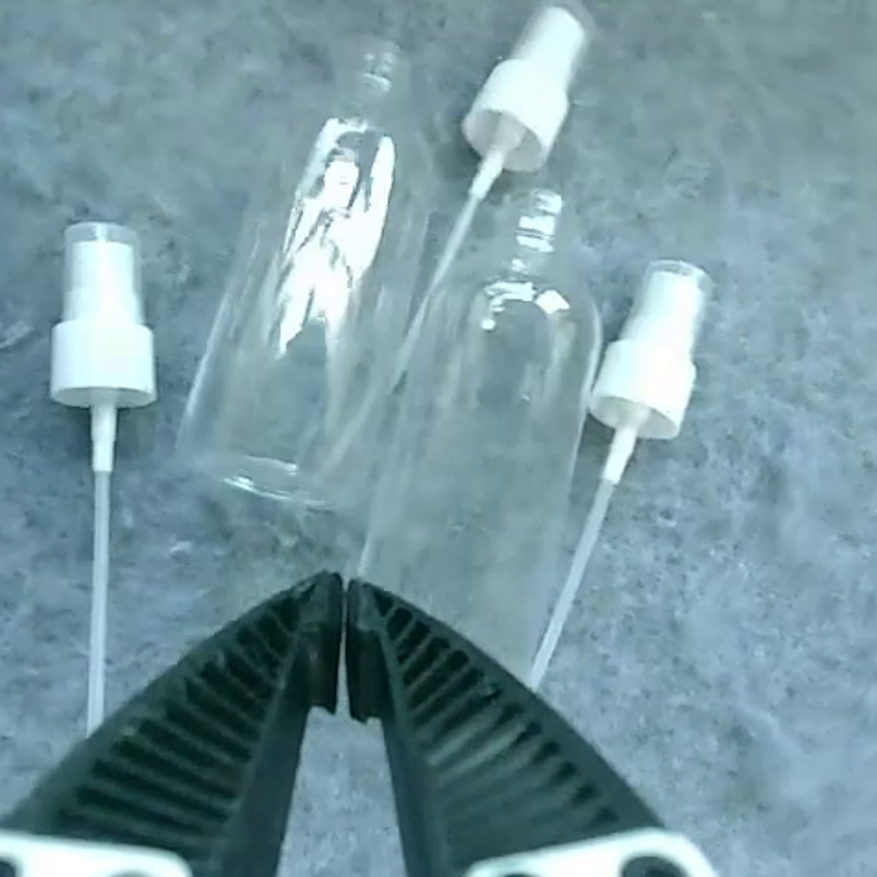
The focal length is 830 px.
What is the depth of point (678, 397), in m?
0.201
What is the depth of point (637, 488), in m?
0.215
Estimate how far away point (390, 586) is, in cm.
20.3
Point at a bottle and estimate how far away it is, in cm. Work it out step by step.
Pixel: (471, 499)
Endpoints: (400, 399), (577, 445)
Apparent size = √((577 - 400)² + (445 - 399)²) = 183 px
Real size ≈ 4.7 cm
Depth = focal length · real size / apparent size = 830 · 4.7 / 183 = 21.3 cm
